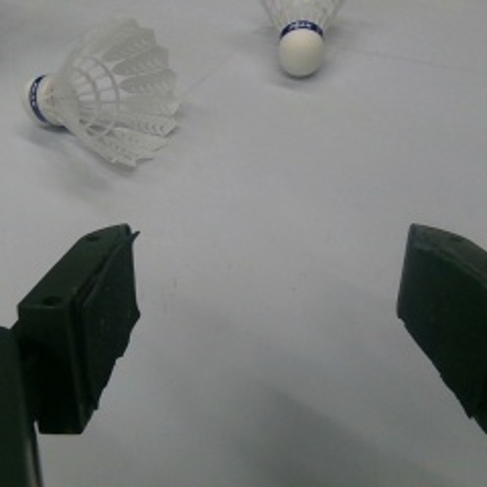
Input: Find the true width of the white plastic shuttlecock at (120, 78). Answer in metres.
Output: 0.055 metres
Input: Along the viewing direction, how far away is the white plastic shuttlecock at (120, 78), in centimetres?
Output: 20.1 centimetres
